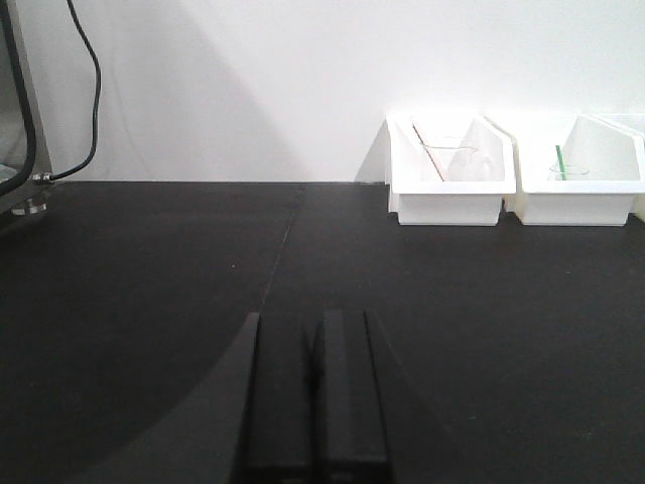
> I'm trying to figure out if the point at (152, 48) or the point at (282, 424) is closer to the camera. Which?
point at (282, 424)
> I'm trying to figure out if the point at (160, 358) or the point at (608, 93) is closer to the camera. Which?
point at (160, 358)
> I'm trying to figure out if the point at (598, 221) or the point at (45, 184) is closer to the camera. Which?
point at (598, 221)
